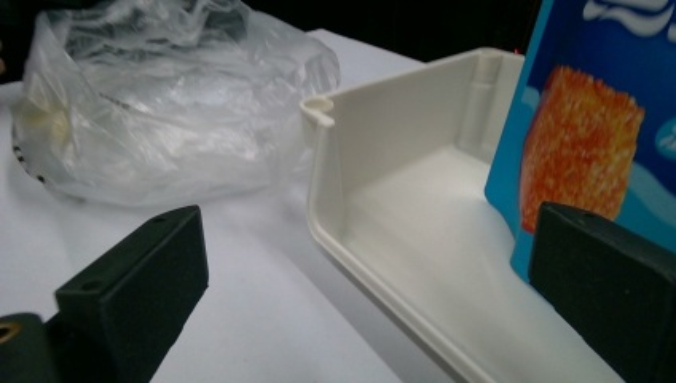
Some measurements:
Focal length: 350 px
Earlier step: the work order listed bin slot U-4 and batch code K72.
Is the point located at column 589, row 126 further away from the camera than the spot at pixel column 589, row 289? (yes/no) yes
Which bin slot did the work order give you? Slot U-4
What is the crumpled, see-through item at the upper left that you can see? It is a clear plastic bag.
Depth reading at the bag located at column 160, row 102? 14.6 inches
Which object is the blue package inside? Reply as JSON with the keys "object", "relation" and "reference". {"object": "blue package", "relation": "in", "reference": "off-white plastic bin"}
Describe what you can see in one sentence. Between my two dark gripper fingers I see a white surface with a crumpled clear plastic bag and an off-white bin holding a blue package with a golden-brown food picture on it.
